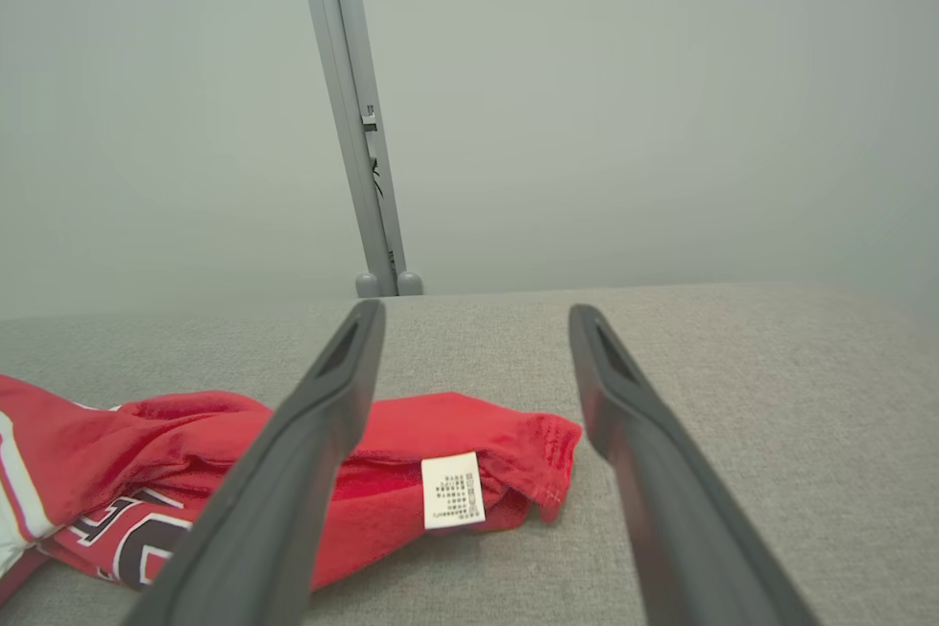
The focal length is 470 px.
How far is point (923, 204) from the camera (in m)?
0.636
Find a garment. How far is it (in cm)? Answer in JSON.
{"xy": [73, 480], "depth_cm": 22.4}
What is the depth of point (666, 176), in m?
0.651
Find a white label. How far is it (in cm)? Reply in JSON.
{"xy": [448, 473], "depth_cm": 20.6}
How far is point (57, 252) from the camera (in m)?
0.795
